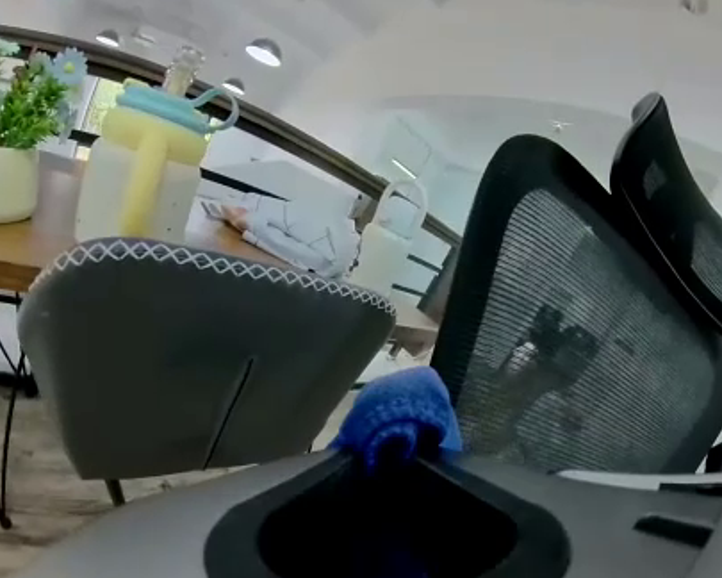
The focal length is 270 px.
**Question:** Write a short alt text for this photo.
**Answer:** A tilted view of office chairs beside a wooden table with a large drink bottle and a potted plant on it.

**Question:** Could you estimate how far point [576, 445] is from the camera? (in centimeters)
**Answer:** About 19.3 cm.

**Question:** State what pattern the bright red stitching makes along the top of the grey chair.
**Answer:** The stitching is white, in a crisscross pattern.

**Question:** Quick sanity check: point [295, 297] more than 9 cm out from the camera? Reply YES or NO.
**Answer:** YES.

**Question:** Need the farther of the blue cloth at [394, 409] and point [439, 352] from the camera.
**Answer:** Point [439, 352].

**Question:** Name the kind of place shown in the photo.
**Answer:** An indoor office or workspace

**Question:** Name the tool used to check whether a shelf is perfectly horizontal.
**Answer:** A spirit level

